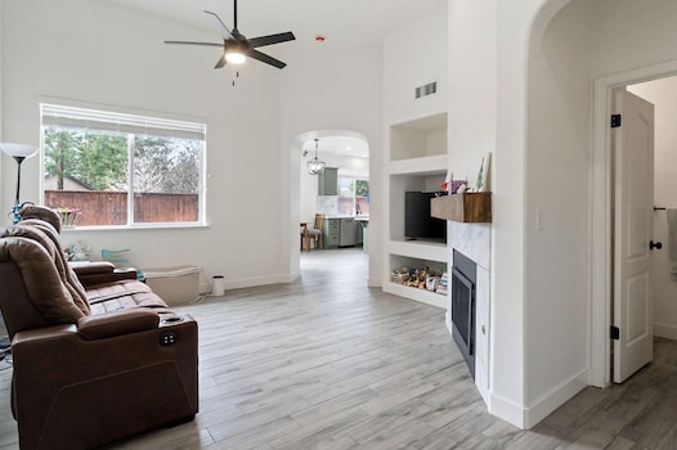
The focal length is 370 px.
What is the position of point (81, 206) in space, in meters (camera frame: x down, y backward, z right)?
(-0.23, -4.32, -3.07)

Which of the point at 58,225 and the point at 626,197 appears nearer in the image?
the point at 626,197

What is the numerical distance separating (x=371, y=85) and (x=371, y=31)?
740 millimetres

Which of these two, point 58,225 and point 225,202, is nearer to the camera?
point 58,225

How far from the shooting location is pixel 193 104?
4884 millimetres

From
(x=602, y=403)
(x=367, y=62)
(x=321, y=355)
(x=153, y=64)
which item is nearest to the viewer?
(x=602, y=403)

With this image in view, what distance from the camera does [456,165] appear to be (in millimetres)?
3193

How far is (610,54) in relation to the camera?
2482 mm

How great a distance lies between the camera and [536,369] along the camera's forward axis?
215 centimetres

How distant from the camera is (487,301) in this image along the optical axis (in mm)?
2319

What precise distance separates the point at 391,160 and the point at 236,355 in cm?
323

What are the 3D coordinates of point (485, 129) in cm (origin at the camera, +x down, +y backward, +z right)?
(-62, -236, 94)

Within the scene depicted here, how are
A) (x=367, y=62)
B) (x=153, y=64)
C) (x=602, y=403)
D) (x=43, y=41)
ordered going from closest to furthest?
1. (x=602, y=403)
2. (x=43, y=41)
3. (x=153, y=64)
4. (x=367, y=62)

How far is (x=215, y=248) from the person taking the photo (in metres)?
5.18

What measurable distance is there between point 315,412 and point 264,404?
334mm

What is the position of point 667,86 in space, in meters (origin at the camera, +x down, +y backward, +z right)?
(-1.29, -3.45, 3.04)

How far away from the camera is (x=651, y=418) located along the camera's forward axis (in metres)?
2.18

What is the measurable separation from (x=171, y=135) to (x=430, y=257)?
3.74 metres

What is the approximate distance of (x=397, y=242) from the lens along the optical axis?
5.02m

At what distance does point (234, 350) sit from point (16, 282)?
1728 millimetres

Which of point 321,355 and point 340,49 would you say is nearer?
point 321,355

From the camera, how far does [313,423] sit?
207cm

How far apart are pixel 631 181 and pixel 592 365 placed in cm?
132
